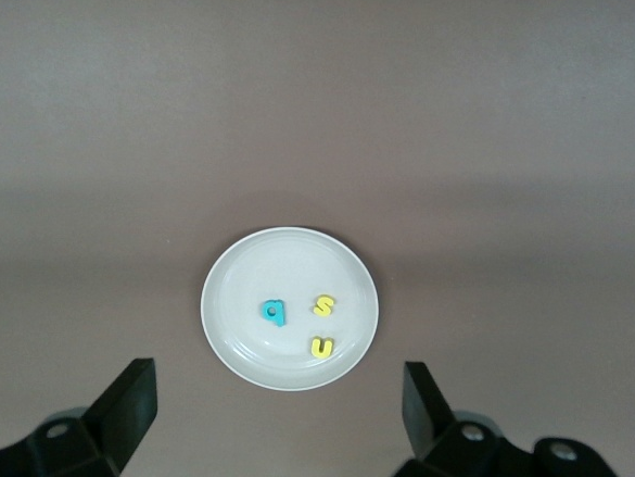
Tell me whether the beige plate seen at column 242, row 336 is left or right of the end effector.
Options: left | right
left
Along the approach axis only, how far from the fingertips to the beige plate seen at column 242, row 336?
Options: 319 mm | 146 mm
319 mm
